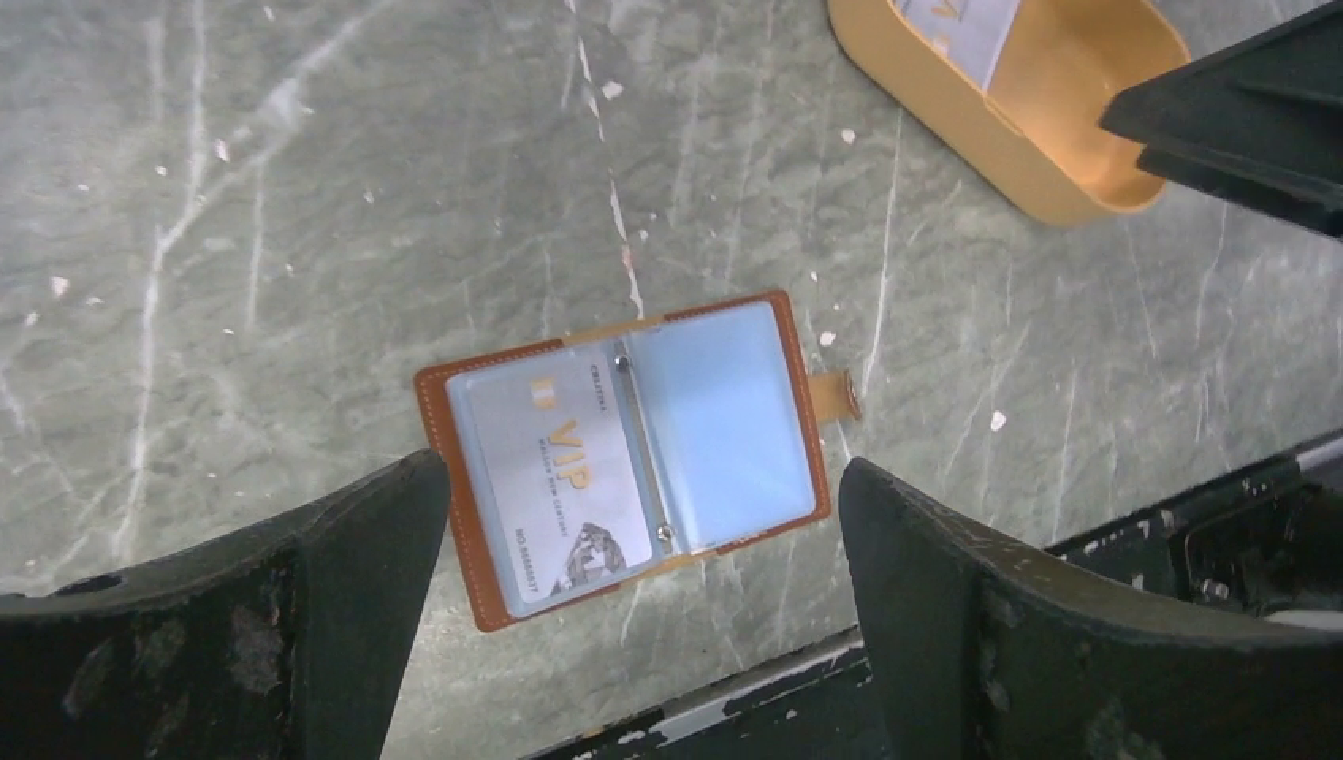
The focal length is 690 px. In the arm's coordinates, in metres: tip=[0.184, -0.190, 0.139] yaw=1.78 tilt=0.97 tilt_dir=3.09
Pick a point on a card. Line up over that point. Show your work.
Card: pixel (551, 436)
Where the gripper would land: (545, 440)
Gap right in the picture: about 0.002 m
Gap up in the picture: about 0.002 m
Picture right, in the arm's axes = (cos(yaw), sin(yaw)) = (cos(1.78), sin(1.78)) = (-0.208, 0.978)
Picture up, in the arm's axes = (-sin(yaw), cos(yaw)) = (-0.978, -0.208)
Move = gap right * picture right + gap up * picture up = 0.002 * (-0.208, 0.978) + 0.002 * (-0.978, -0.208) = (-0.002, 0.002) m
New position = tip + move = (0.184, -0.190) + (-0.002, 0.002) = (0.182, -0.188) m
Length of the move = sqrt((-0.002)^2 + 0.002^2) = 0.003 m
Already lined up (within 0.02 m)? 0.003 < 0.02, so yes
